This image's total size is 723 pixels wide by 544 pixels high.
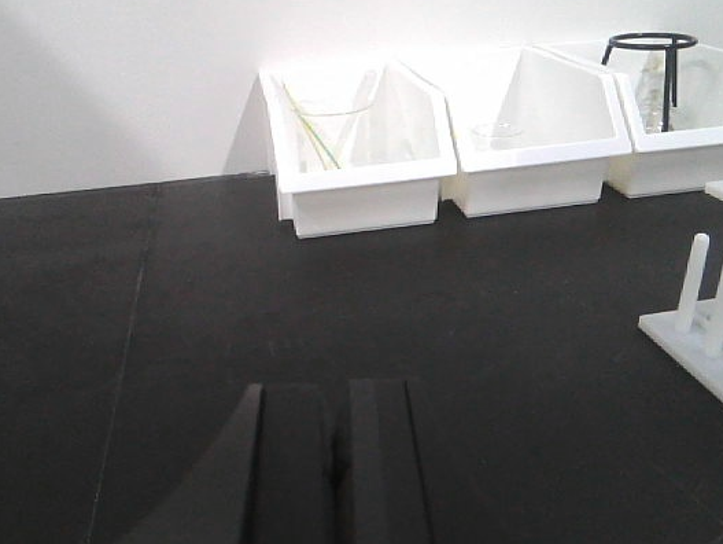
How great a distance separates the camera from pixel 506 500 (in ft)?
1.080

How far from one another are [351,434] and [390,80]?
2.257 ft

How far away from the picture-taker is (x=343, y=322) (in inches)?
18.88

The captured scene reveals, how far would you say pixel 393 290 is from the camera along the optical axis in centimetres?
51.7

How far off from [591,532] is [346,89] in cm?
56.4

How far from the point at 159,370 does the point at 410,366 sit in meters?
0.163

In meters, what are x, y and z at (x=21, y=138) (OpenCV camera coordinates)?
(-0.372, -0.147, 0.720)

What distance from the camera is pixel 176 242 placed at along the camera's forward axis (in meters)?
0.615

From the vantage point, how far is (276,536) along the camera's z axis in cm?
8.0

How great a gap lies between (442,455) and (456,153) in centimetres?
53.0

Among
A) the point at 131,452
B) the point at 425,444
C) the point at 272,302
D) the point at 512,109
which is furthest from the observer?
the point at 512,109

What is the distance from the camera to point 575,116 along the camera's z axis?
2.202 feet

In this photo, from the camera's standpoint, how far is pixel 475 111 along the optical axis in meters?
0.802

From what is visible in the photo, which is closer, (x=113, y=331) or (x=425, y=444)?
(x=425, y=444)

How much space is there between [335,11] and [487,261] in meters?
0.349

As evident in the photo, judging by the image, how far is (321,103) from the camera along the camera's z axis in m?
0.758

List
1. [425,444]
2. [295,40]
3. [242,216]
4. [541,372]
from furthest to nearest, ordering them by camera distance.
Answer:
[295,40]
[242,216]
[541,372]
[425,444]

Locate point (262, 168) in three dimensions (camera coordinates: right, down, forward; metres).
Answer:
(-0.117, -0.123, 0.787)

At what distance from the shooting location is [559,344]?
44.5cm

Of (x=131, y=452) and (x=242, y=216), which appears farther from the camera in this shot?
(x=242, y=216)

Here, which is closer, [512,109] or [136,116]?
[136,116]

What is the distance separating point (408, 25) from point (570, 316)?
42.0 cm

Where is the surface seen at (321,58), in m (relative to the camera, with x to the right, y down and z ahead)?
(-0.045, -0.239, 0.745)
